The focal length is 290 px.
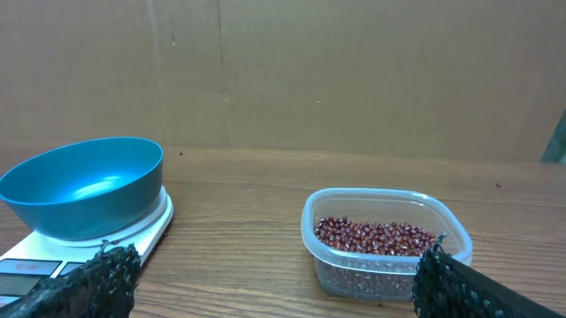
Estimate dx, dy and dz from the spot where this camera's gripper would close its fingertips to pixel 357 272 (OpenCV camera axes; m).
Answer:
(0.069, 0.067, 0.158)

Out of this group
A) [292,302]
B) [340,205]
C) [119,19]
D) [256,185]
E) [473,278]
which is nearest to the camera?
[473,278]

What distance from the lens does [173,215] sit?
418 millimetres

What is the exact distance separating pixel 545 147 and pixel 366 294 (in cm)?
56.1

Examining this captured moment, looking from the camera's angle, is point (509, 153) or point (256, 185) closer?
point (256, 185)

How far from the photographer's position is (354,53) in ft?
1.768

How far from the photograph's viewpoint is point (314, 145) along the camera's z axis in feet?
2.051

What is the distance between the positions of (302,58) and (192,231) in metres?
0.371

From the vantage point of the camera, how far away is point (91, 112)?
2.114 feet

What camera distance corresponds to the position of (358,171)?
54.6 cm

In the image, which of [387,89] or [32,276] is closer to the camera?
[32,276]

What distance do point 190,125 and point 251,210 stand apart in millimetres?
297

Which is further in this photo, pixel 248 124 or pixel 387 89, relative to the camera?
pixel 248 124

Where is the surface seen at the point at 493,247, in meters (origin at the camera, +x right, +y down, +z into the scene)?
(0.270, 0.115, 0.361)

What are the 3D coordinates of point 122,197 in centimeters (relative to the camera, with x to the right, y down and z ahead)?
(-16.8, 4.3, 30.4)

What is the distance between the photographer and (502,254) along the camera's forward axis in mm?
350

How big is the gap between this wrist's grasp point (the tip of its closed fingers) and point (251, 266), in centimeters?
25.6

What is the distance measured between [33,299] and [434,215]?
1.135 ft

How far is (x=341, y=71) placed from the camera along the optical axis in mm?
554

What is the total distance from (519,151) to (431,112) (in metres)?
0.207

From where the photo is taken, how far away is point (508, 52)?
511 millimetres

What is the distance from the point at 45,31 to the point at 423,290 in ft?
2.544

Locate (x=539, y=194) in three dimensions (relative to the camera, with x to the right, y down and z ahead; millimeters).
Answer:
(433, 62, 475)

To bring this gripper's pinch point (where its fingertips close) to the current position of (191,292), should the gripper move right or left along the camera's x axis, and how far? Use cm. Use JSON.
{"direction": "left", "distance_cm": 9.3}

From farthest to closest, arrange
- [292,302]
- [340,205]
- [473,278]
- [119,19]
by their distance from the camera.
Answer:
[119,19], [340,205], [292,302], [473,278]

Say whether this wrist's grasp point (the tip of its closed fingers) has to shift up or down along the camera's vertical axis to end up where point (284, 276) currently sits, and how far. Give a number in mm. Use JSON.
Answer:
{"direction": "down", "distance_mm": 98}

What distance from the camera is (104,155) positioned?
41.0 centimetres
